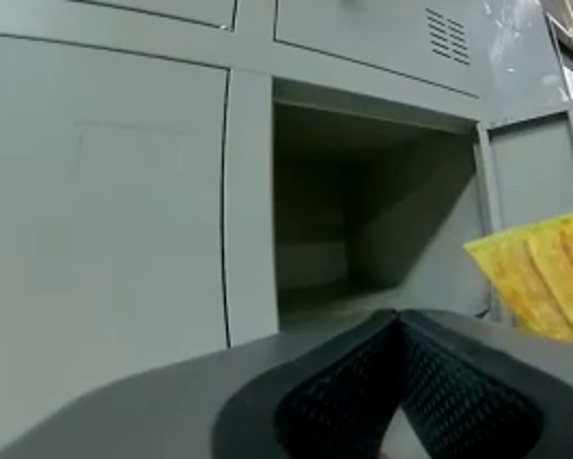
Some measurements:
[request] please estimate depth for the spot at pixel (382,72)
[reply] The estimated depth of the spot at pixel (382,72) from the camera is 9.7 inches.
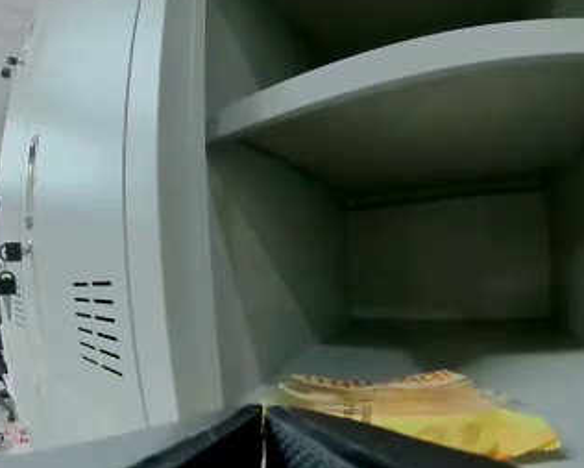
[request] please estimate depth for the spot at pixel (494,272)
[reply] The estimated depth of the spot at pixel (494,272) from the camera is 14.7 inches.
